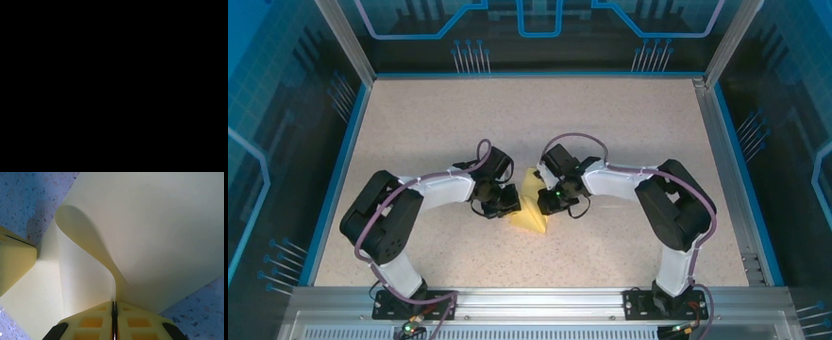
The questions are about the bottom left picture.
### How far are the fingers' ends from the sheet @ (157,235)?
About 55 mm

